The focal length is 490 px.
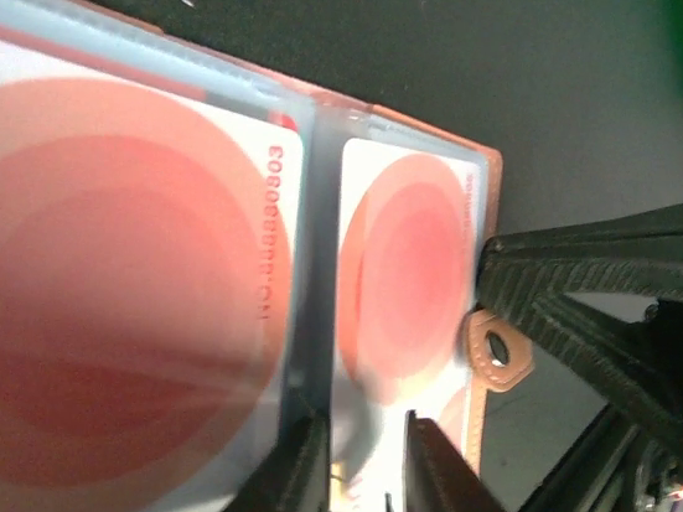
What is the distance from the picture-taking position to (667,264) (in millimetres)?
102

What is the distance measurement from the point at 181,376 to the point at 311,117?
1.87 inches

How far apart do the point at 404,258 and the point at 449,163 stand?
2.6cm

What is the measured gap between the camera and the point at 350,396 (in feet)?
0.297

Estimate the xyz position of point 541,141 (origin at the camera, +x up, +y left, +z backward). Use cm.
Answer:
(3.9, -6.8, -16.3)

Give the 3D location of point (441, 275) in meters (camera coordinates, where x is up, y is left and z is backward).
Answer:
(-0.005, -0.023, -0.112)

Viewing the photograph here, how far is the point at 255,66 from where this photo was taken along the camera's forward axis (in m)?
0.082

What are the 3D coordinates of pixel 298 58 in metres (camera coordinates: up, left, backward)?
(0.035, 0.008, -0.089)

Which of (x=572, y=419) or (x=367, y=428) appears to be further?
(x=572, y=419)

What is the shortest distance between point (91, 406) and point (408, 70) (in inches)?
3.58

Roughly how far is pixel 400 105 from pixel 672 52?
254 mm

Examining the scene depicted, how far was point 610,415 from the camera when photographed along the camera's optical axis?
287mm

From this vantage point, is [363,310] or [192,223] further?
[363,310]

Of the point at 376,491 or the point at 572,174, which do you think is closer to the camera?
the point at 376,491

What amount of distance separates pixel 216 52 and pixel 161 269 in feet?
0.116

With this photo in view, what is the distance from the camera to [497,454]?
0.543 ft

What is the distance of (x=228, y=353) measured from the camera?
2.93 inches

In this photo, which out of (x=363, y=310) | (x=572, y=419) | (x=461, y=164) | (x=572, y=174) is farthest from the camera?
(x=572, y=419)

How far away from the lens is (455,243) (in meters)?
0.115

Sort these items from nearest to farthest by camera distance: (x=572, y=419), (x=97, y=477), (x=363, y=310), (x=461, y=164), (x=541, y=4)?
(x=97, y=477) → (x=363, y=310) → (x=461, y=164) → (x=541, y=4) → (x=572, y=419)

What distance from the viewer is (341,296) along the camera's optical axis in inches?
3.41

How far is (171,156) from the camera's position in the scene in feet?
0.218

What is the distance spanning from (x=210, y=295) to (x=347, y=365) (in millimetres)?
31
